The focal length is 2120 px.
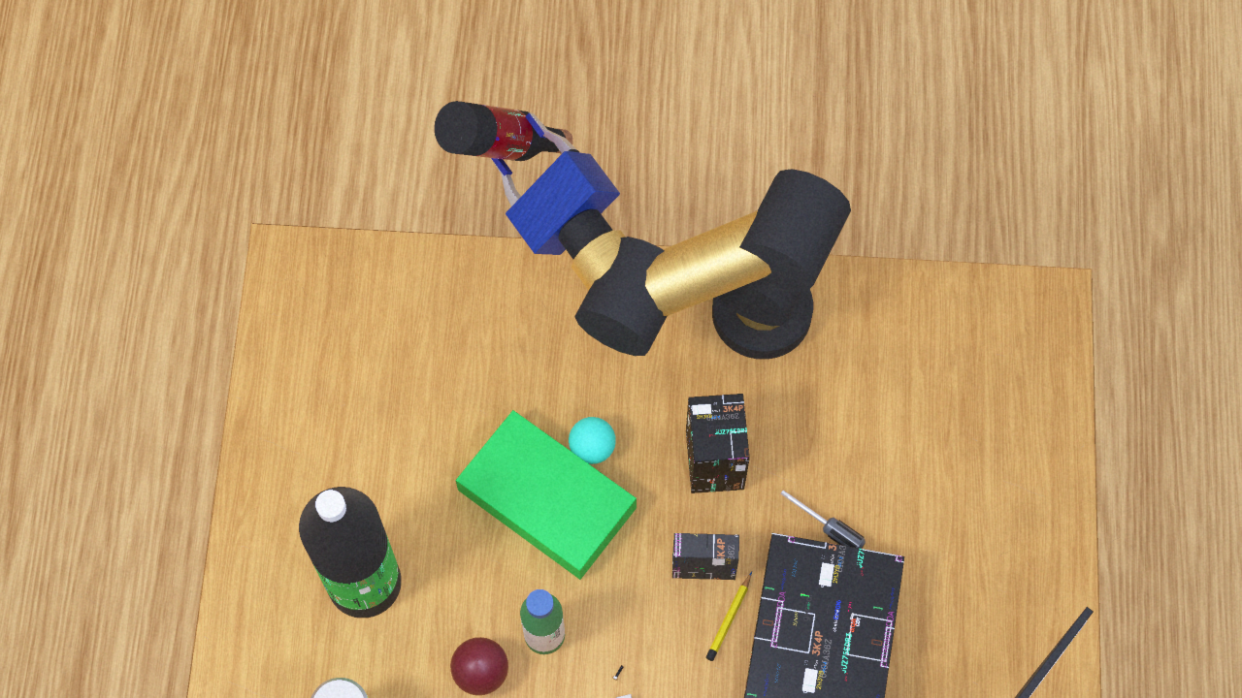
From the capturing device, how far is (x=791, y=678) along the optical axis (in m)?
2.40

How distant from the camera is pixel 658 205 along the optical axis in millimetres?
3420

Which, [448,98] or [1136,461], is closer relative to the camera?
[1136,461]

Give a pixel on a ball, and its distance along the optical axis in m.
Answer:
(479, 666), 2.401 m

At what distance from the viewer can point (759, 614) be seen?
2429mm

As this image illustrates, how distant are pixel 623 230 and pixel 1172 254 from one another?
0.88m

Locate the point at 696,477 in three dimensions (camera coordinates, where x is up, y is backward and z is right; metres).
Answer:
(-0.151, -2.486, 0.088)

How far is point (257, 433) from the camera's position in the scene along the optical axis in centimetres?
257.3

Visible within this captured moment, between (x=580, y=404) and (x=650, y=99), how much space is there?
1.03m

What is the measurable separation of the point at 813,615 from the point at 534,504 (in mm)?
352

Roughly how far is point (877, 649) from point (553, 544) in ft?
1.29

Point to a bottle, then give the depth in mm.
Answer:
(542, 622), 2361 mm

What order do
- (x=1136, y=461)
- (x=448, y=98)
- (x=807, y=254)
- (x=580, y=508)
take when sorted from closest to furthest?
(x=807, y=254), (x=580, y=508), (x=1136, y=461), (x=448, y=98)

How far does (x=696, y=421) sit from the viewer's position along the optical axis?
8.034 ft

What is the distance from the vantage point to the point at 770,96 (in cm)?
349.2

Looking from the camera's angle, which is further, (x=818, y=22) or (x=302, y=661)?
(x=818, y=22)

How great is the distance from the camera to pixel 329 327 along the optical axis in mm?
2624

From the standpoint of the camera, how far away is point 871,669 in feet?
7.89

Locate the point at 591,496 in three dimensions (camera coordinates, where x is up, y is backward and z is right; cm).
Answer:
(-17.5, -249.9, -3.5)
